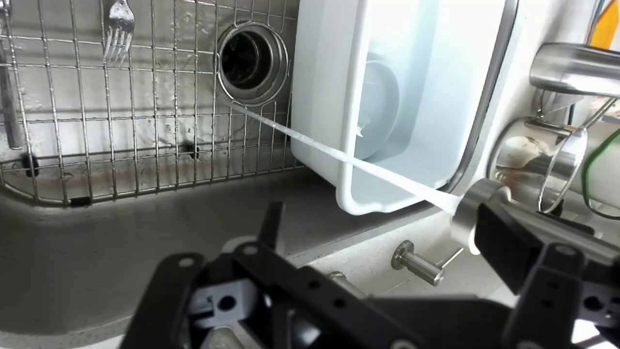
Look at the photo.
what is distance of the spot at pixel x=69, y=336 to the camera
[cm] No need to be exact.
28 cm
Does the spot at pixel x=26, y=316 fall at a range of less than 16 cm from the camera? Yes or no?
no
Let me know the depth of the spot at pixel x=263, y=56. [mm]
567 mm
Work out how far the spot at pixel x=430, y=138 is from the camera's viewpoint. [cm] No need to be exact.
67 cm
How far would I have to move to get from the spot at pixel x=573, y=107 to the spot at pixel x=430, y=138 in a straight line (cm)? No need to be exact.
36 cm
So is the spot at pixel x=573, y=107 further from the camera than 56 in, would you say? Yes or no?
no
